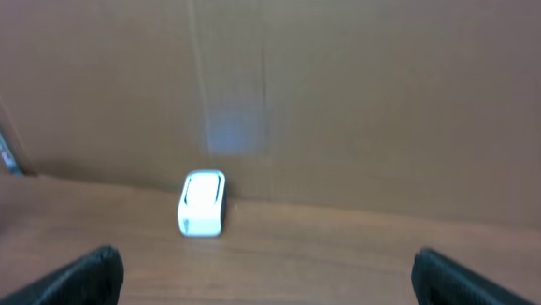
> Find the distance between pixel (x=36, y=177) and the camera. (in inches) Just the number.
35.3
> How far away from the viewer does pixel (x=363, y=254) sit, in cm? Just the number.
56.9
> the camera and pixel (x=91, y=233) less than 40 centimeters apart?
no
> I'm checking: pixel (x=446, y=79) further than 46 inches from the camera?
no
